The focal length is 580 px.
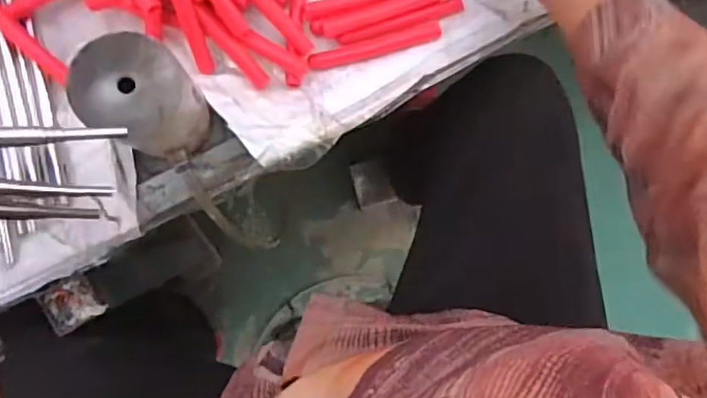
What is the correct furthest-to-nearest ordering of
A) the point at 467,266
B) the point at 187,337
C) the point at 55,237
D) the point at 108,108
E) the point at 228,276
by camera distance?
the point at 228,276 → the point at 187,337 → the point at 467,266 → the point at 55,237 → the point at 108,108

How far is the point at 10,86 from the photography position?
43.2 cm

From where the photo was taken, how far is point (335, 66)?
456 mm

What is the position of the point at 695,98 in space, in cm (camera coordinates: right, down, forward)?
(18.8, -5.5, 30.1)

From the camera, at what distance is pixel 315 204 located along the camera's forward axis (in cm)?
96.5

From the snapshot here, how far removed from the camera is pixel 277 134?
0.422 m

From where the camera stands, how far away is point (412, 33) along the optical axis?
0.456 m

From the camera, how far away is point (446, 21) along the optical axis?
0.463 meters

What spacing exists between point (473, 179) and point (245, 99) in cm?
20.6

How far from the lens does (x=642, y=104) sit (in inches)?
12.75

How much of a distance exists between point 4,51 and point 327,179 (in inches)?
22.43

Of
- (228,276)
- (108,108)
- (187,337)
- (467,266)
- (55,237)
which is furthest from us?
(228,276)

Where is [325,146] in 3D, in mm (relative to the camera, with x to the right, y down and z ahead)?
(-19, -39, 420)

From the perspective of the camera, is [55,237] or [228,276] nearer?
[55,237]

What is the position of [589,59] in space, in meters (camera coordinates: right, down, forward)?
(0.150, -0.088, 0.351)

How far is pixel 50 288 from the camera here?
49.1cm

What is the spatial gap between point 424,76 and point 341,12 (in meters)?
0.084

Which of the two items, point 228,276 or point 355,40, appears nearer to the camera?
point 355,40

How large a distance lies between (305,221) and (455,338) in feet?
2.135

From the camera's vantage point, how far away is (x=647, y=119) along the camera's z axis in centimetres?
32.4

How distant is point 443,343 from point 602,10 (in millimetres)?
223

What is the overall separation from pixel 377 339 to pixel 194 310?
0.511 metres
